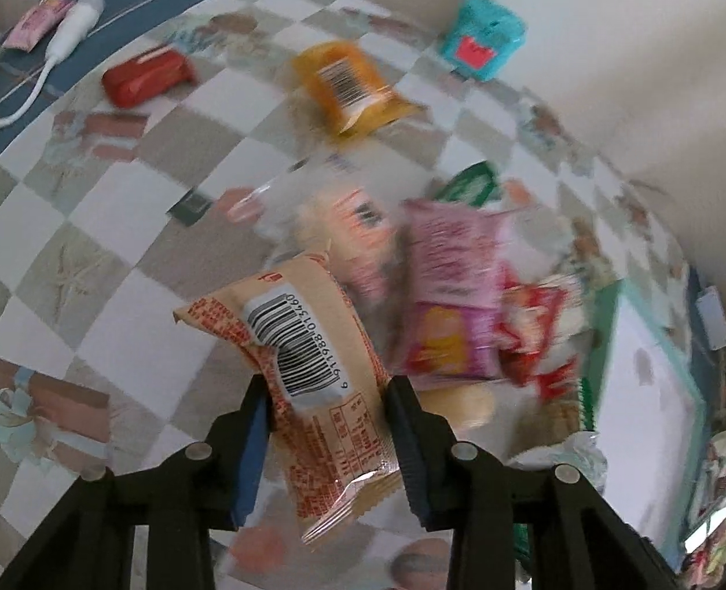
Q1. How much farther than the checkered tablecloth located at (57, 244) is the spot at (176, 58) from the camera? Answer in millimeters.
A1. 42

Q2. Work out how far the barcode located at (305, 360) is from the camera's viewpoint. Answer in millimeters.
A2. 100

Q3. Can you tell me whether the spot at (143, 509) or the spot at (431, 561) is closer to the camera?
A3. spot at (143, 509)

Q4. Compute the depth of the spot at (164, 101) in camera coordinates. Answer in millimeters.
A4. 215

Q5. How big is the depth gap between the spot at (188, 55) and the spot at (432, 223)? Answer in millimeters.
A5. 53

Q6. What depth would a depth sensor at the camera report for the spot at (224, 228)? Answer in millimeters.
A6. 200

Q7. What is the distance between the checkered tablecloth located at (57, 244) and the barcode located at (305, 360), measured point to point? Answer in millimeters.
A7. 188

